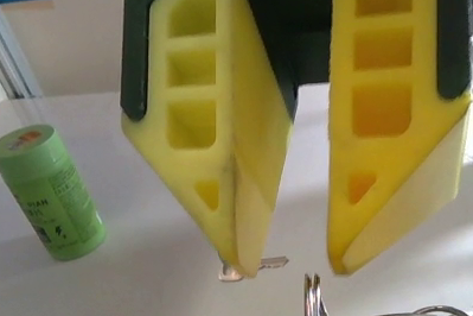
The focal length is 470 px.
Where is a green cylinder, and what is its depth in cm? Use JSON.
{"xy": [32, 159], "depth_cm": 34.4}
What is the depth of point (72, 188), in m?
0.374
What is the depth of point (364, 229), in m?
0.084
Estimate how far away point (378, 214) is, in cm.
8.4
